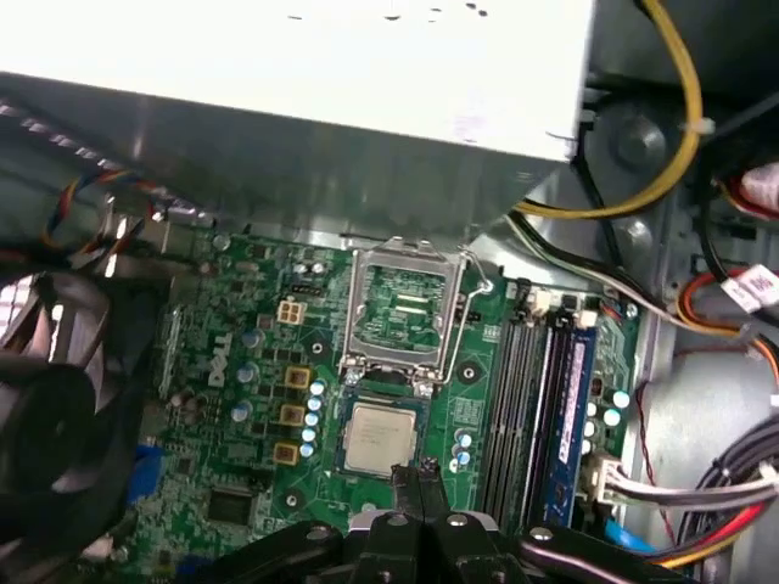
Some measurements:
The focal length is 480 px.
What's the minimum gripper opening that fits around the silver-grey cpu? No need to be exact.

3 centimeters

